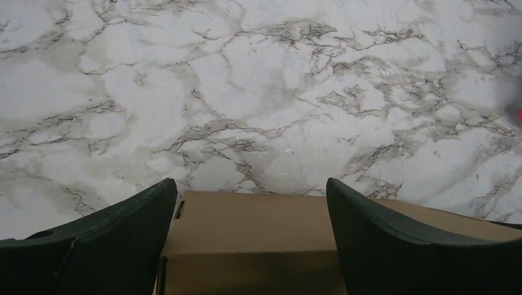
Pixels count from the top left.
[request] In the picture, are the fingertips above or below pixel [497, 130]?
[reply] Below.
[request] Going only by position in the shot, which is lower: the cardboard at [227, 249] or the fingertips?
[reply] The cardboard at [227, 249].
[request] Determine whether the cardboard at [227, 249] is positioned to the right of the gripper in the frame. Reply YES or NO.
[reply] NO.
